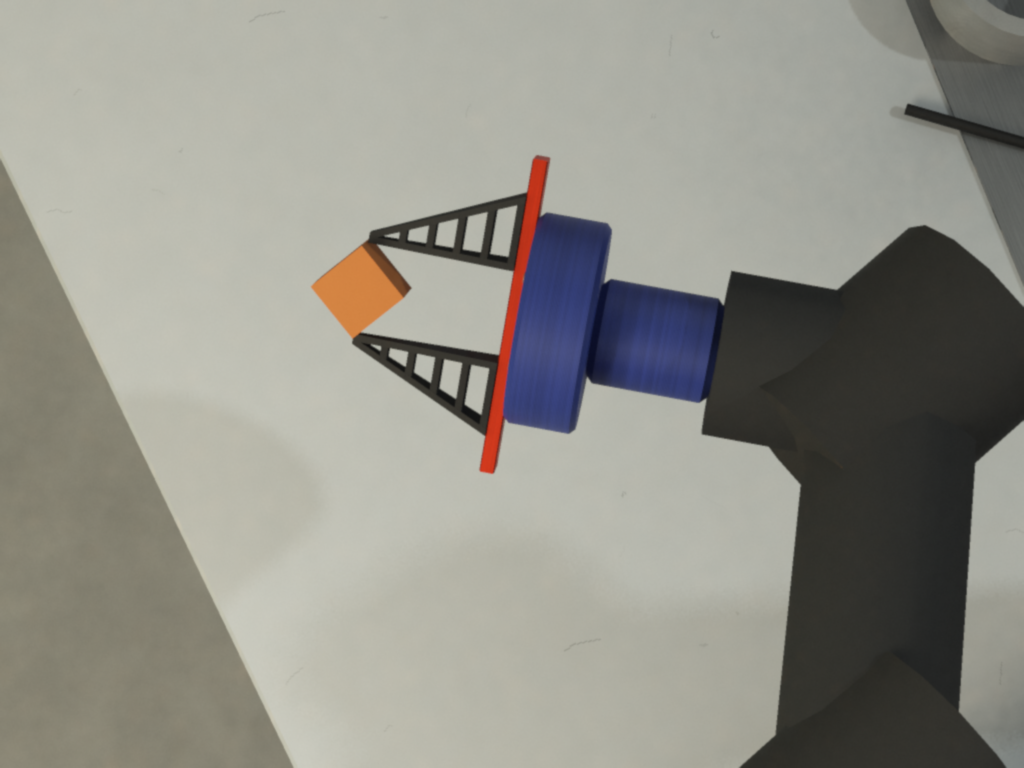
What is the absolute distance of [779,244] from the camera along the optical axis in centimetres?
134.5

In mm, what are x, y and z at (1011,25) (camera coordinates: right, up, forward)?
(251, 180, 1316)

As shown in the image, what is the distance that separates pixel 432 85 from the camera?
4.443 feet

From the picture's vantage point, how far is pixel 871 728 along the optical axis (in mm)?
898

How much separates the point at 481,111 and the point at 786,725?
510mm

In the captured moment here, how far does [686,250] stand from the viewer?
4.406ft

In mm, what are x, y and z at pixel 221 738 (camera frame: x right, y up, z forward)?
(-220, -268, 1981)

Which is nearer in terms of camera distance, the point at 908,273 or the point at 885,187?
the point at 908,273

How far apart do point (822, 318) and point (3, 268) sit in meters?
1.172

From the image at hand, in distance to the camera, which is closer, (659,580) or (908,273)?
(908,273)

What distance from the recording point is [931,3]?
4.480 feet

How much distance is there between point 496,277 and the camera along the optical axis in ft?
4.389

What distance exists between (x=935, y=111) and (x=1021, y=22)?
0.066 m

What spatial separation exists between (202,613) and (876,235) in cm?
81.4

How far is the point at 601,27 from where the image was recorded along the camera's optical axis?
136.2 cm

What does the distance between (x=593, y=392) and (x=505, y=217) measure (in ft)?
0.332

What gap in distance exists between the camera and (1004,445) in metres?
1.331

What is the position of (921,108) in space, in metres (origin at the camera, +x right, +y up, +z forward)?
(0.211, 0.142, 1.351)

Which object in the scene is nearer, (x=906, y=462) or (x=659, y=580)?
(x=906, y=462)

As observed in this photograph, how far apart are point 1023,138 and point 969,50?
5.5 cm

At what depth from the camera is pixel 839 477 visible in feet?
3.157
